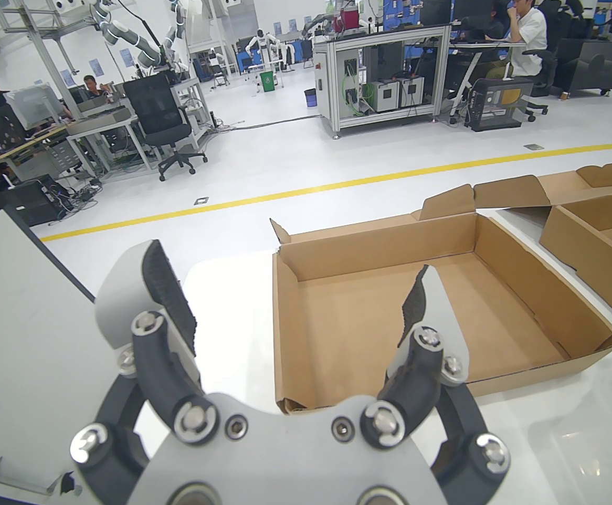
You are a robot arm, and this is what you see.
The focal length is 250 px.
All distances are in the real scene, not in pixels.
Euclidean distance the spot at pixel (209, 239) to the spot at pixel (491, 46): 3240 millimeters
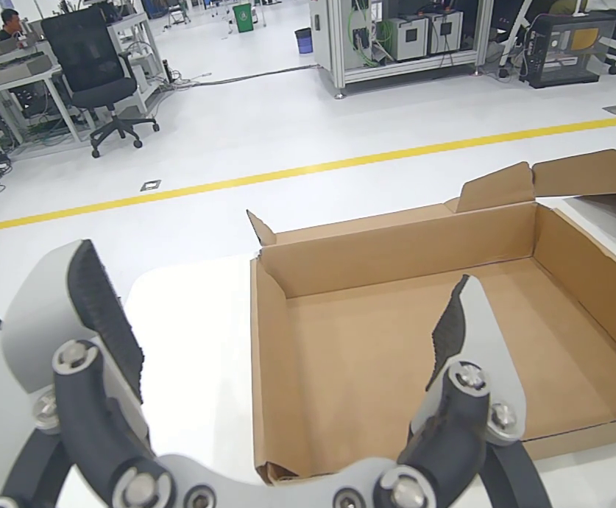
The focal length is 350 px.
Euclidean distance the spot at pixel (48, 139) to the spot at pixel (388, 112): 3289 millimeters
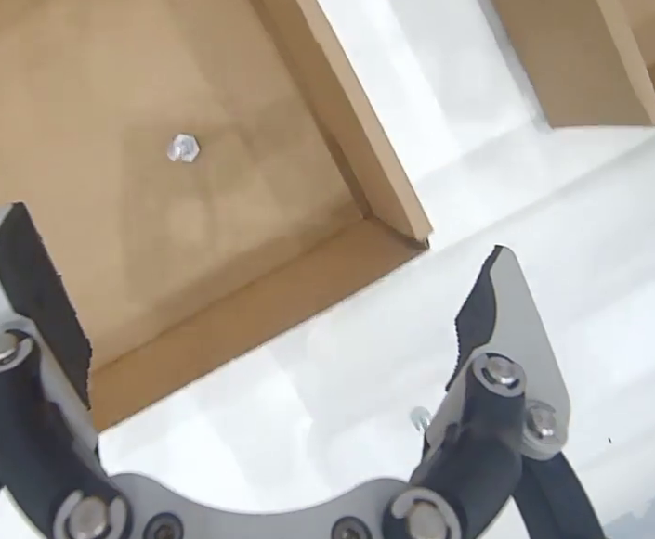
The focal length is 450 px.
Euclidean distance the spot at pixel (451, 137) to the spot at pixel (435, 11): 67 millimeters
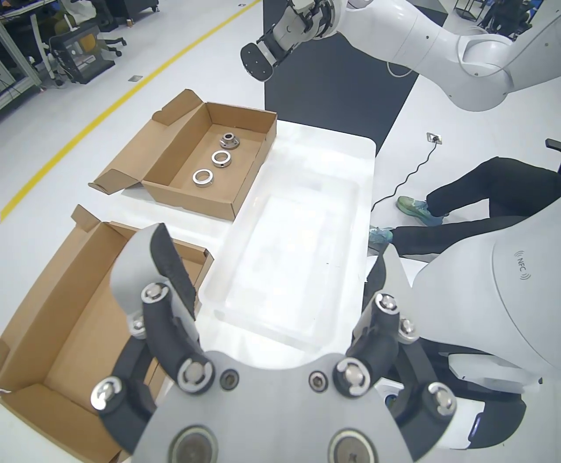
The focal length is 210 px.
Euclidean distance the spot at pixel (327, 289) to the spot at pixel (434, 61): 469 millimeters
